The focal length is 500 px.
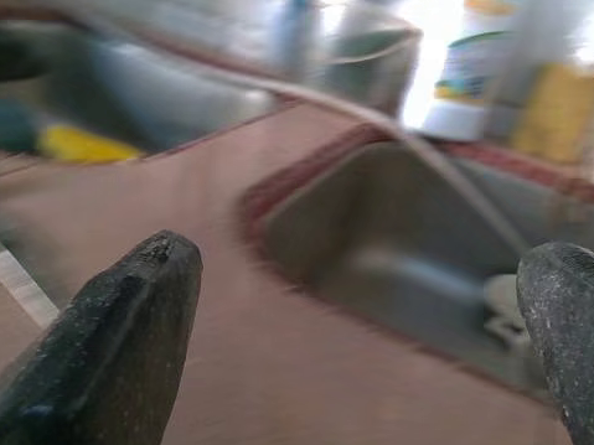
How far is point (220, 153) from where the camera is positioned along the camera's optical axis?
0.35 m

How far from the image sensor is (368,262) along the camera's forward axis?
20.82 inches

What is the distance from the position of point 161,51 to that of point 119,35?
6.9cm

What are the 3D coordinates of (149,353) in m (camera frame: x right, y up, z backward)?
(-0.021, -0.019, -0.073)

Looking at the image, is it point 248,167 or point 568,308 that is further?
point 248,167

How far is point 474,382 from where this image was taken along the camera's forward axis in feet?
0.64

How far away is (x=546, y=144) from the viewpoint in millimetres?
492

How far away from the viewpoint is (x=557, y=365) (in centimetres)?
8.5

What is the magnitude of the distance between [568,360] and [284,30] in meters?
0.52

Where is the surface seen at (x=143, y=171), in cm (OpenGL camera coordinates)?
(-9.2, 3.1, -30.4)

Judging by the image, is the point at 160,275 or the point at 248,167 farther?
the point at 248,167

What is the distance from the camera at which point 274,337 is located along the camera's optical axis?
0.645 feet

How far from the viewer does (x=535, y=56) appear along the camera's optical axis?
499 millimetres

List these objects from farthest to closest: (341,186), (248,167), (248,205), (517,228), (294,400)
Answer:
1. (517,228)
2. (341,186)
3. (248,167)
4. (248,205)
5. (294,400)

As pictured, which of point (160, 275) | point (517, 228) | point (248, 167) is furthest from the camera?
point (517, 228)

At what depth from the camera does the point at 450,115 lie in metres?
0.47

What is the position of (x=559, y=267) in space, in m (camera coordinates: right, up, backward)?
(0.047, -0.008, -0.086)

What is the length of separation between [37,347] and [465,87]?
0.46m

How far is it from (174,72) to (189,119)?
0.184ft

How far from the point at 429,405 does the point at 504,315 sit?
0.34m

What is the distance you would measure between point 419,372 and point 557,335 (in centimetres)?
11.6

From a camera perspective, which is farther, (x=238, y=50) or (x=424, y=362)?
(x=238, y=50)

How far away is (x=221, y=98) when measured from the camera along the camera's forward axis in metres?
0.58
